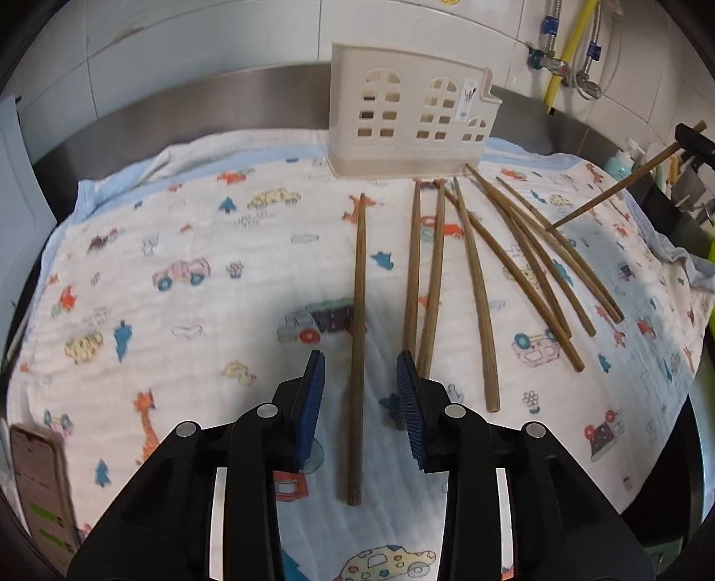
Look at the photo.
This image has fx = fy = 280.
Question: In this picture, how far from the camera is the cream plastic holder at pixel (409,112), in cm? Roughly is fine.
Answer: Maybe 22 centimeters.

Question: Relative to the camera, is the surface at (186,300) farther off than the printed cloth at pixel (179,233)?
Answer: No

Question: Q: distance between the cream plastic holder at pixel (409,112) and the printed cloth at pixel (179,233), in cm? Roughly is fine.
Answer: They're about 24 centimeters apart.

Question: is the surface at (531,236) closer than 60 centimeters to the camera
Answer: Yes

